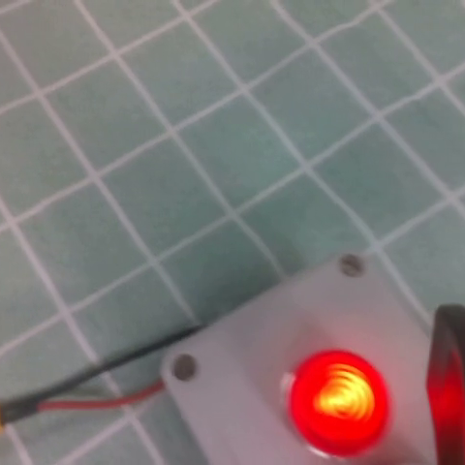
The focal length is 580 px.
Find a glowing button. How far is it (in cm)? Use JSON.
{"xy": [339, 400], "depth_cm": 15.3}
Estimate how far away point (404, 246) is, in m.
0.25
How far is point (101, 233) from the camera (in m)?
0.25
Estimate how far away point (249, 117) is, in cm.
26.9
